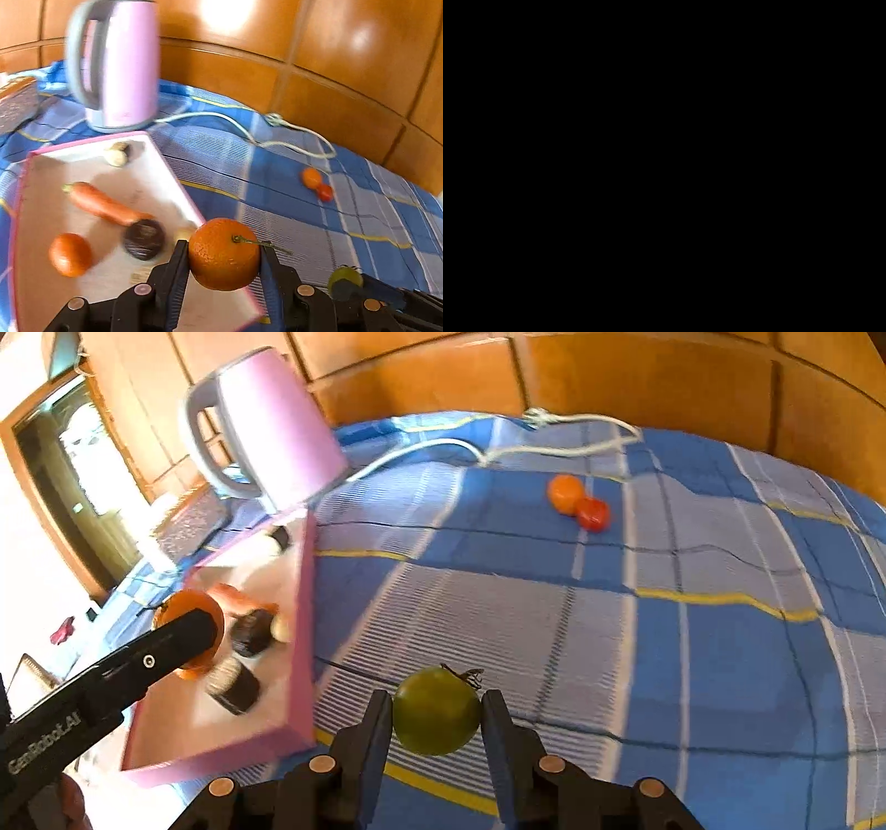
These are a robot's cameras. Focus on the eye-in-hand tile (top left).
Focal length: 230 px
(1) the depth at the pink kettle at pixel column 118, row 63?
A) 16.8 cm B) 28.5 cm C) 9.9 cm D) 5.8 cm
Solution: B
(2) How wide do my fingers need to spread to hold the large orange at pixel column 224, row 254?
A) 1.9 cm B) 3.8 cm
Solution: B
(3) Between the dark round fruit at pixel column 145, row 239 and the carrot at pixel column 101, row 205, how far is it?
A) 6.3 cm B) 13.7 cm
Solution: A
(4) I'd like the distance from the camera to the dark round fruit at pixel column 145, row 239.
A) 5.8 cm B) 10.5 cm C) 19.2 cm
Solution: C
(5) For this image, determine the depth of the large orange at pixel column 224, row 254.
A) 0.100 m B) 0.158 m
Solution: A
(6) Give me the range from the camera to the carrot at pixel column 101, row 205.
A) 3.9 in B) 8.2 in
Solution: B
